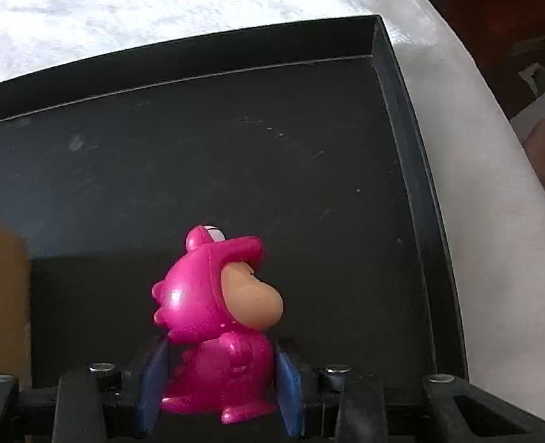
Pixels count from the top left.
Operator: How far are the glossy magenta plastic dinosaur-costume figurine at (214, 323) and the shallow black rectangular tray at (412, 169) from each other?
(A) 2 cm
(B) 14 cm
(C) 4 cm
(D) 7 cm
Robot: (B)
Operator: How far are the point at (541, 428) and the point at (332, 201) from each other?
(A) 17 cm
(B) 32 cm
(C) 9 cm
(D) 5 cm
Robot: (A)
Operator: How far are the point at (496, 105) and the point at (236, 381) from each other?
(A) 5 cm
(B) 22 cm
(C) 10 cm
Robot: (B)
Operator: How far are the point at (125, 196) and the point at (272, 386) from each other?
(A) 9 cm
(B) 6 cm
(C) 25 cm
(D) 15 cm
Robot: (D)
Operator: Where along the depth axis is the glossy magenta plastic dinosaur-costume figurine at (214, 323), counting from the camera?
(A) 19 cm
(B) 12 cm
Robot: (B)
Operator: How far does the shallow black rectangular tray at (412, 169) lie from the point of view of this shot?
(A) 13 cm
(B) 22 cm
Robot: (B)
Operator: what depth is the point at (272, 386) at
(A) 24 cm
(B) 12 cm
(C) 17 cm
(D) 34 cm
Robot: (B)
